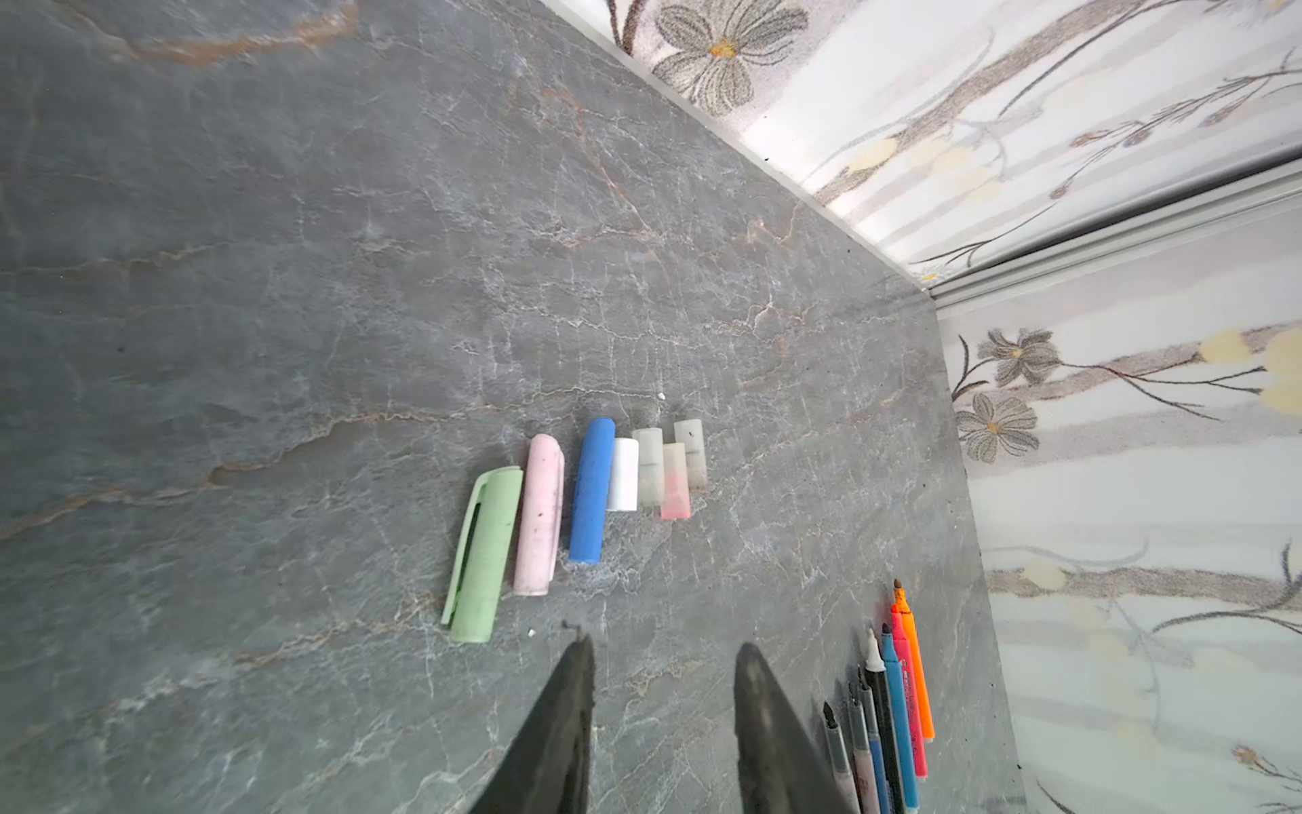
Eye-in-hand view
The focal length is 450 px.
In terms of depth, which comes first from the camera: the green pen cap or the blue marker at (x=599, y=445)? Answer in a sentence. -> In the depth comparison of the green pen cap and the blue marker at (x=599, y=445), the closer one is the green pen cap.
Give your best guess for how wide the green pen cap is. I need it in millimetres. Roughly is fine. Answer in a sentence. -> A grasp on the green pen cap requires a jaw opening of about 19 mm.
